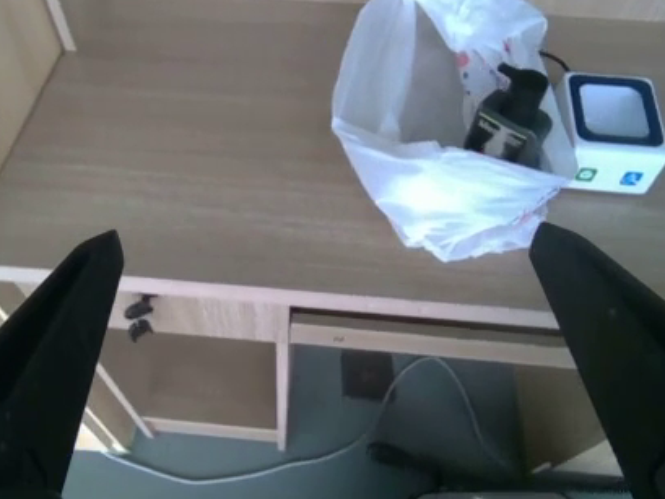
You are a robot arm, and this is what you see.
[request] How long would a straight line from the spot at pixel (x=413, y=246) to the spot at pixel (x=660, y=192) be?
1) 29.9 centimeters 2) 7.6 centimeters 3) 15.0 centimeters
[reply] 1) 29.9 centimeters
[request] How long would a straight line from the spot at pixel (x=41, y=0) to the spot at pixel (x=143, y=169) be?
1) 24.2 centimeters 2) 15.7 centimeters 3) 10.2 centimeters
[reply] 1) 24.2 centimeters
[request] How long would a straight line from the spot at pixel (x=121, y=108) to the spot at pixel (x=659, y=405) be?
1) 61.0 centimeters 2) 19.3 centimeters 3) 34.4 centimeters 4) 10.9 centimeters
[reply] 1) 61.0 centimeters
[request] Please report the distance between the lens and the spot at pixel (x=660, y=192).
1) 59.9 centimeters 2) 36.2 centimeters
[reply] 1) 59.9 centimeters
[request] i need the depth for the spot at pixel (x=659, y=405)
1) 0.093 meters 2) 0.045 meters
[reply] 1) 0.093 meters
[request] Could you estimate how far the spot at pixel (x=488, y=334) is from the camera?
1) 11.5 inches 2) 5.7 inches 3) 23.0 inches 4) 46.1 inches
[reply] 3) 23.0 inches
